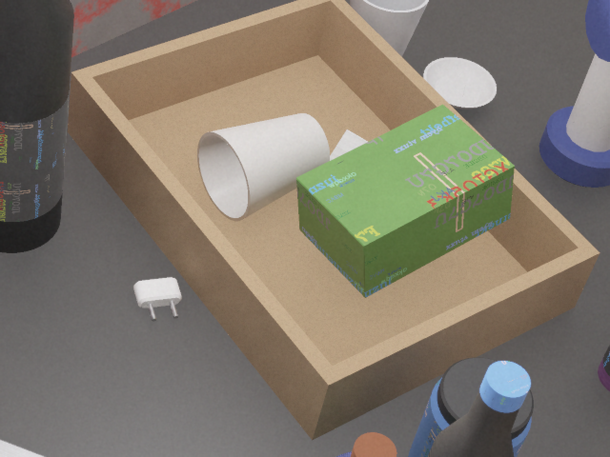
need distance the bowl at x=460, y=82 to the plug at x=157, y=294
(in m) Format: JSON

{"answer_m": 0.45}

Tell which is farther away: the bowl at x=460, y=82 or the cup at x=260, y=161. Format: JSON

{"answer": "bowl"}

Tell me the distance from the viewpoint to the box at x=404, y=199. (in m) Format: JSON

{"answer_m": 1.22}

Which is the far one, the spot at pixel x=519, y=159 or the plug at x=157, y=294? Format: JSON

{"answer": "spot at pixel x=519, y=159"}

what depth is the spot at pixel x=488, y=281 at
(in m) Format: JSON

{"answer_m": 1.33}

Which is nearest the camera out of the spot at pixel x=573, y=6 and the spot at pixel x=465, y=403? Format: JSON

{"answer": "spot at pixel x=465, y=403"}

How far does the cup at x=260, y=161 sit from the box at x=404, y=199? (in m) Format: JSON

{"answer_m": 0.14}

